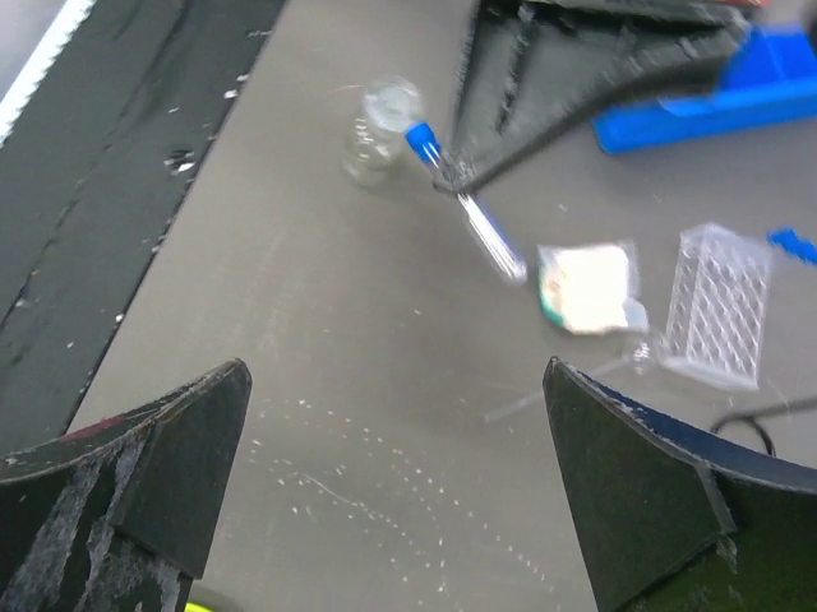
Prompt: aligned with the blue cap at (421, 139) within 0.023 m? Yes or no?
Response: yes

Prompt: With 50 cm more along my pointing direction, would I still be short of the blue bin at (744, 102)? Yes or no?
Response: no

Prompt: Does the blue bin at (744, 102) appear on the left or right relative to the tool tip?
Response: right

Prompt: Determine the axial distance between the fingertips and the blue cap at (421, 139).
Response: 0.133 m

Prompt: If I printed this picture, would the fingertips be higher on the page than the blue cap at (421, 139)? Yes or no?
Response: no

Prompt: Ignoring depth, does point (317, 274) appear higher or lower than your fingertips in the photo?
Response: higher

